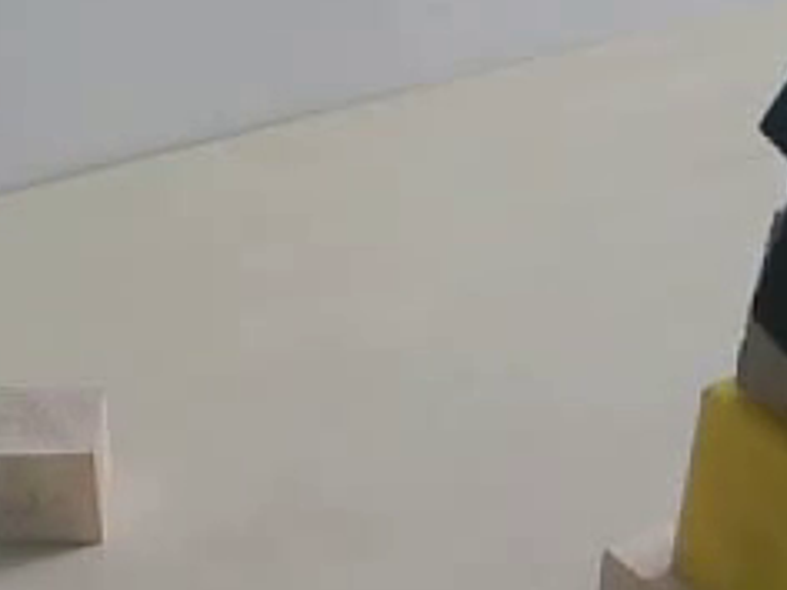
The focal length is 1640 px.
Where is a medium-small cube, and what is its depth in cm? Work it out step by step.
Location: (45, 455)
Edge pixels: (46, 388), (46, 541)
Apparent span = 541 - 388 = 153 px
True span ≈ 5.3 cm
Distance = focal length × true span / apparent span = 1640 × 5.3 / 153 = 56.8 cm
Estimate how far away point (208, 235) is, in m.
0.74
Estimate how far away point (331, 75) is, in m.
0.83
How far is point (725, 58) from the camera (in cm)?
87.7
